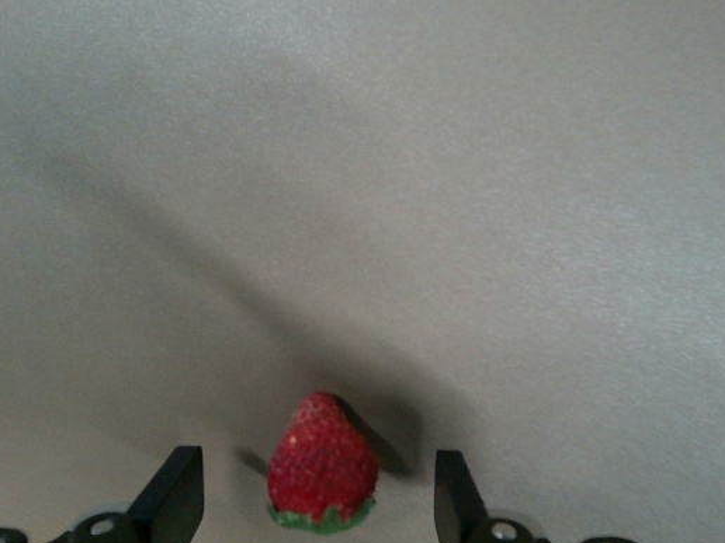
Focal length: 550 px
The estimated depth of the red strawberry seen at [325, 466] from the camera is 13.9cm.
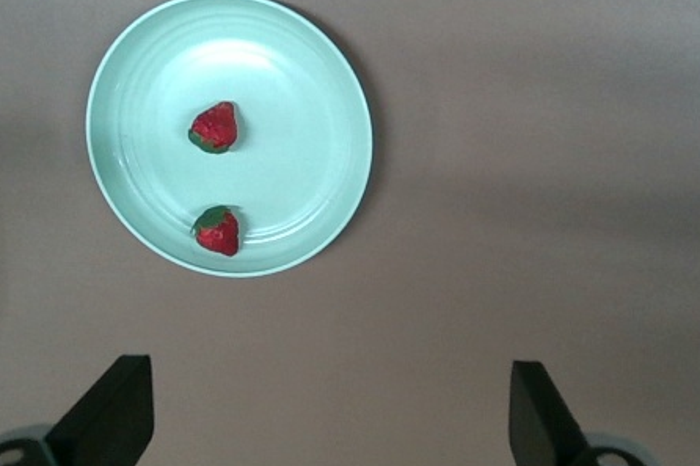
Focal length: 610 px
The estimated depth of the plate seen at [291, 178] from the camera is 44.0cm.
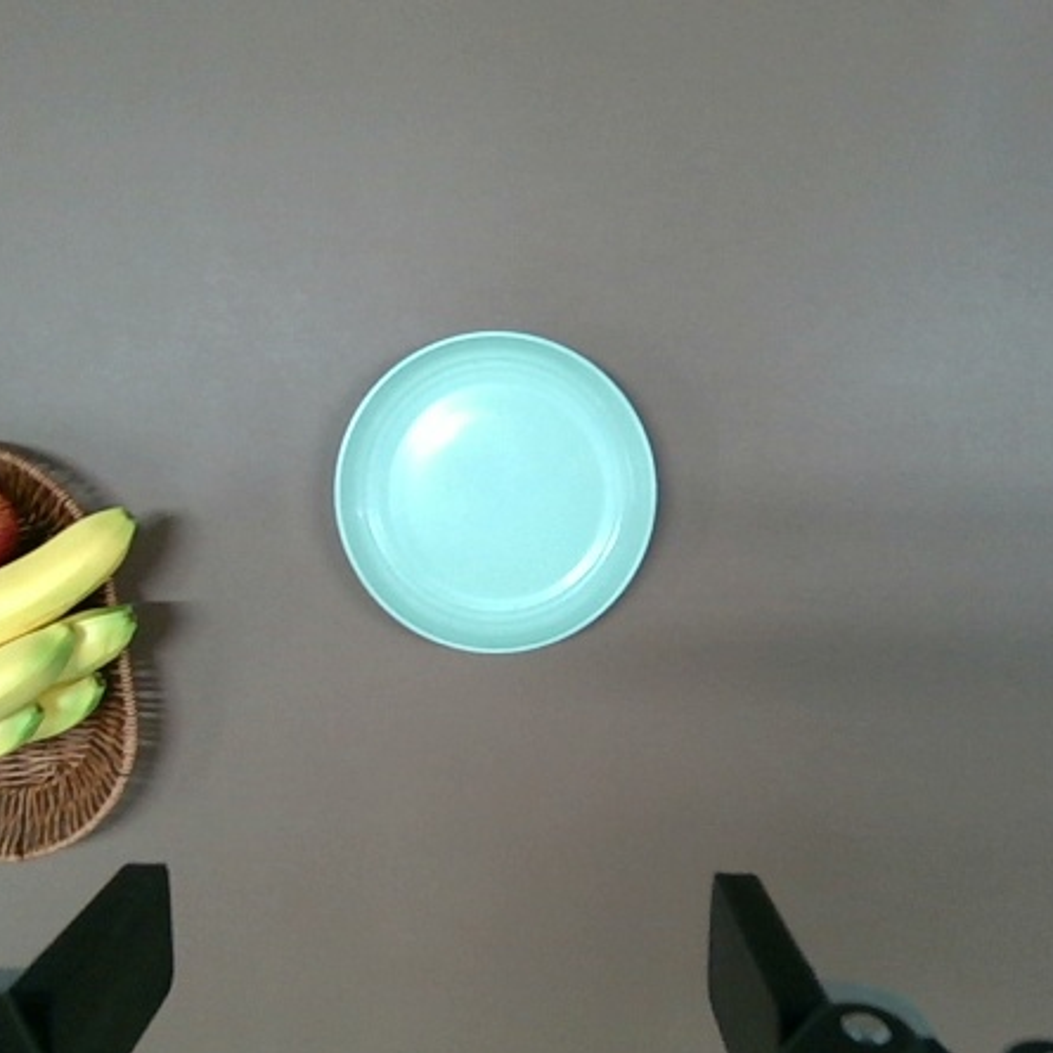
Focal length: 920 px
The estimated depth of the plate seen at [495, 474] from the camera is 58.5cm.
